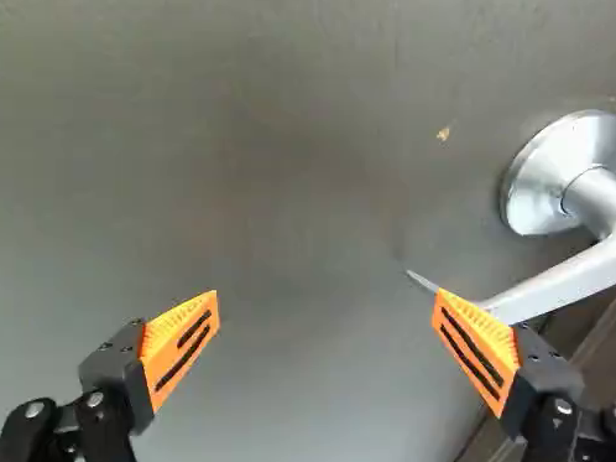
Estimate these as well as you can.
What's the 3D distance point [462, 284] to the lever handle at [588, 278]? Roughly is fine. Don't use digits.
ten centimetres
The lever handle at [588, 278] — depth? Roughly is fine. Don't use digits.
thirteen centimetres
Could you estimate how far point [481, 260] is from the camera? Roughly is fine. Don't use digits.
twenty-two centimetres
